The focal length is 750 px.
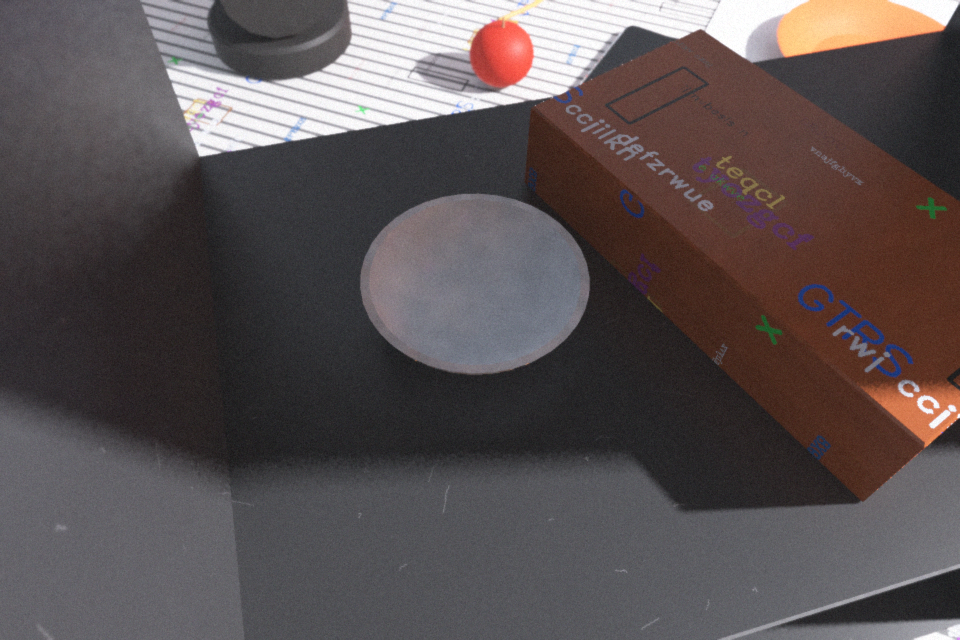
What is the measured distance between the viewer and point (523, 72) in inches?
27.65

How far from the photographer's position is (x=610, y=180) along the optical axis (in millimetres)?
256

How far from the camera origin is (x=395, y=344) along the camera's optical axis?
0.235 meters

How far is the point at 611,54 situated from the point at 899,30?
1.000ft

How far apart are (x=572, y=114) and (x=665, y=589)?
6.45 inches

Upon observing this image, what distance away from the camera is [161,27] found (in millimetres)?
777

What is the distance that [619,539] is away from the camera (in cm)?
22.1

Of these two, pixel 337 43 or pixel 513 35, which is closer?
pixel 513 35

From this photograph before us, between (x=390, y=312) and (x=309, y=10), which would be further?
(x=309, y=10)

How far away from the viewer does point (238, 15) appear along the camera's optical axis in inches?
26.42

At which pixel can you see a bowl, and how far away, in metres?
(474, 283), 0.270 metres

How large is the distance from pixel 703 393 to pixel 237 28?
639mm

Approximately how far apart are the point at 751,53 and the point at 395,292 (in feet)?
2.110

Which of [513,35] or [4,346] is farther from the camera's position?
[513,35]

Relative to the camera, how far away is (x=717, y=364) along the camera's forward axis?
256mm

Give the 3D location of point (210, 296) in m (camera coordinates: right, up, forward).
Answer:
(-0.096, 0.008, 0.266)

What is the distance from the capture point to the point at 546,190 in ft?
0.966

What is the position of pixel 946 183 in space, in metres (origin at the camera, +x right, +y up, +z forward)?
(0.194, 0.057, 0.310)
